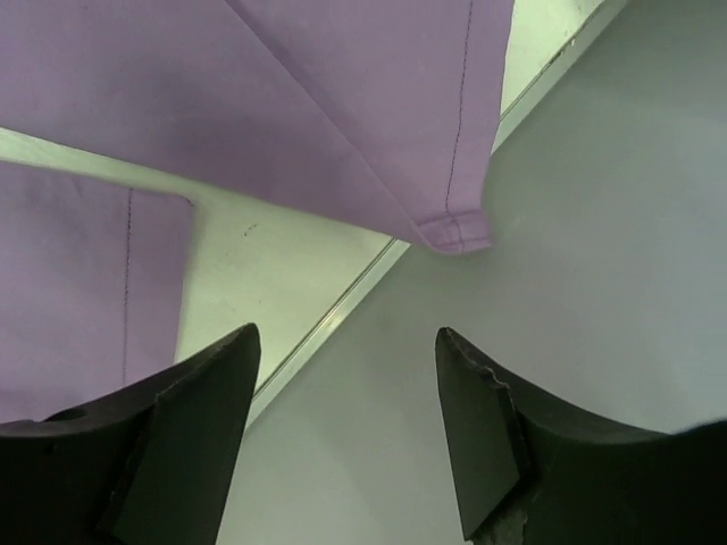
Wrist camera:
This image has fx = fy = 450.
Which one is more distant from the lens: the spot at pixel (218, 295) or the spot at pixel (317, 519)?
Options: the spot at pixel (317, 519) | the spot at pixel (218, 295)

the spot at pixel (317, 519)

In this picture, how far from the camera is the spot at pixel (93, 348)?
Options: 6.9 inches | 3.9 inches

6.9 inches

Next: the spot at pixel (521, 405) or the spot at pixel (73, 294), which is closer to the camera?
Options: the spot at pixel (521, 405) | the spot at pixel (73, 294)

the spot at pixel (521, 405)

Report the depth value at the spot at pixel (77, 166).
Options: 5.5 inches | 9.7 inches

5.5 inches

